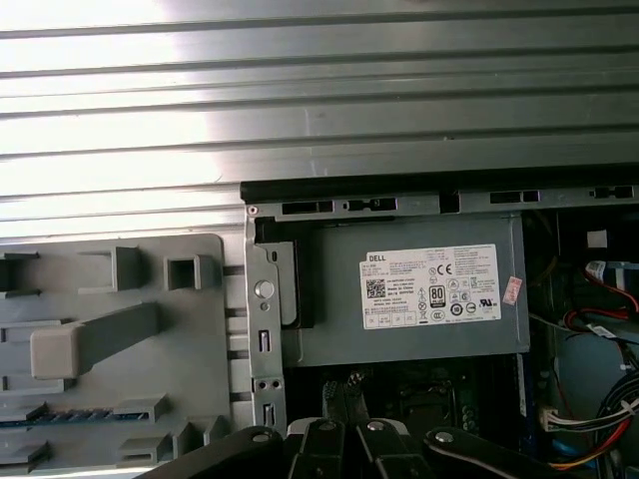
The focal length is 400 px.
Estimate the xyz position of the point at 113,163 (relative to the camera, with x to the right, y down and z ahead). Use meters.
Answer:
(-0.196, -0.078, 0.376)

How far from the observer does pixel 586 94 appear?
0.382m

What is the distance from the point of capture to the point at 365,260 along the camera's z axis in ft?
0.718

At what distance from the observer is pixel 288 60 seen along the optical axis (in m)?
0.381

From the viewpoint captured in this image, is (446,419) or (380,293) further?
(446,419)

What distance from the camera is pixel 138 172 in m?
0.376

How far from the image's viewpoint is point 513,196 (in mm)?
212

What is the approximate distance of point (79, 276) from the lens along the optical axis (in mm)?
365

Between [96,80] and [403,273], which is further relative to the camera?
[96,80]

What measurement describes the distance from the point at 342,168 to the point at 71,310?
28.7 cm

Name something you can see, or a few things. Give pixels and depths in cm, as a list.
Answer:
- holder plate [199,330]: 36.7 cm
- ram [74,418]: 34.8 cm

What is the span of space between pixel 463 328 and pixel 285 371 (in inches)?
3.97

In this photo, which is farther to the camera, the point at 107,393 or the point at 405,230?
the point at 107,393

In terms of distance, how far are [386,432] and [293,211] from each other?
129 mm

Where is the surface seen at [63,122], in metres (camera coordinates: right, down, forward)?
(-0.245, -0.118, 0.377)

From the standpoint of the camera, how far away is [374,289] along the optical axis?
219 mm

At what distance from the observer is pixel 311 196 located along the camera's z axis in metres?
0.209

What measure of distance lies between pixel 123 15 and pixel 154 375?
1.136ft
